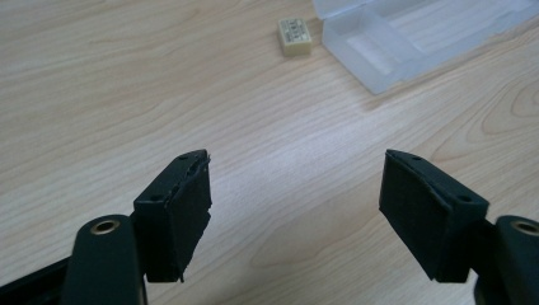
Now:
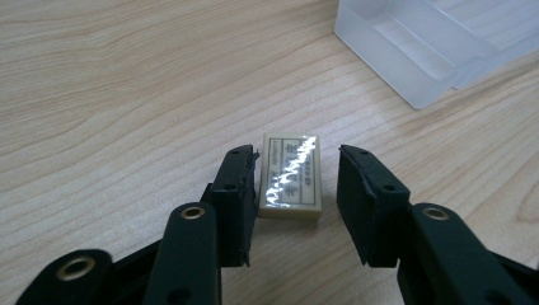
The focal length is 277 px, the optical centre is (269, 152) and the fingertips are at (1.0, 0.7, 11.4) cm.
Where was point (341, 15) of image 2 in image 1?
[324, 32]
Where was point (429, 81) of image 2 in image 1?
[380, 76]
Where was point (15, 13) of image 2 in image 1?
[102, 35]
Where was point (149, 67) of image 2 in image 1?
[195, 70]
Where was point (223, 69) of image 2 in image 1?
[245, 70]
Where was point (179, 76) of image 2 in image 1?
[216, 75]
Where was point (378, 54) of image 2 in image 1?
[349, 58]
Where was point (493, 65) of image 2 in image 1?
[427, 64]
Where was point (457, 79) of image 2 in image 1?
[400, 74]
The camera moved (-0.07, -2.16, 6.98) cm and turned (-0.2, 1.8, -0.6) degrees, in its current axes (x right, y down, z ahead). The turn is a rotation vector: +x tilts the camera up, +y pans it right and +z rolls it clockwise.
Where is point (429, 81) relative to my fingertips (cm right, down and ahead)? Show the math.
Match in image 1: (380, 76)
Lens distortion: small
Without the rotation = (380, 76) rotated by (0.2, -1.8, 0.6) degrees = (371, 77)
Parallax in x = 371 − 429 = -58 px
Pixels from centre = 371 − 269 = 102 px
Depth = (focal length × move right − pixels from centre × move ahead) ÷ parallax = (277 × (-0.07) − 102 × 6.98) ÷ (-58) = (-19.39 − 711.96) ÷ (-58) = -731.35 ÷ (-58) = 12.6 cm
Right of the camera = (x − centre x) × depth ÷ focal length = (429 − 269) × 12.6 ÷ 277 = 7.3 cm
Down from the camera = (y − centre y) × depth ÷ focal length = (81 − 152) × 12.6 ÷ 277 = -3.2 cm
Offset = (right, down, depth) − fingertips = (7.3, -3.2, 12.6) − (1.0, 0.7, 11.4) = (6.3, -3.9, 1.2) cm
Between the fingers? no
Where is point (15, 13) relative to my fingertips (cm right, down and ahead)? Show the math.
Match in image 1: (102, 35)
Lens distortion: small
Without the rotation = (102, 35) rotated by (0.2, -1.8, 0.6) degrees = (91, 30)
Parallax in x = 91 − 15 = 76 px
Pixels from centre = 91 − 269 = -178 px
Depth = (focal length × move right − pixels from centre × move ahead) ÷ parallax = (277 × (-0.07) − (-178) × 6.98) ÷ 76 = (-19.39 − (-1242.44)) ÷ 76 = 1223.05 ÷ 76 = 16.1 cm
Right of the camera = (x − centre x) × depth ÷ focal length = (15 − 269) × 16.1 ÷ 277 = -14.8 cm
Down from the camera = (y − centre y) × depth ÷ focal length = (13 − 152) × 16.1 ÷ 277 = -8.1 cm
Offset = (right, down, depth) − fingertips = (-14.8, -8.1, 16.1) − (1.0, 0.7, 11.4) = (-15.8, -8.8, 4.7) cm
Between the fingers? no
